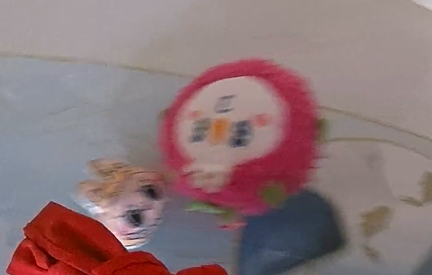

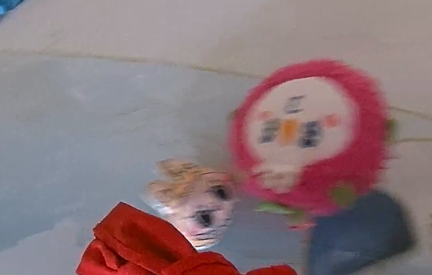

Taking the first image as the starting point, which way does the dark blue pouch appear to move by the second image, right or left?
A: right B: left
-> A
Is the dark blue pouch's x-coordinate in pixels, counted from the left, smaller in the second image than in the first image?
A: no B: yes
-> A
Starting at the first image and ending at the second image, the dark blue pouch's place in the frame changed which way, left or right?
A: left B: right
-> B
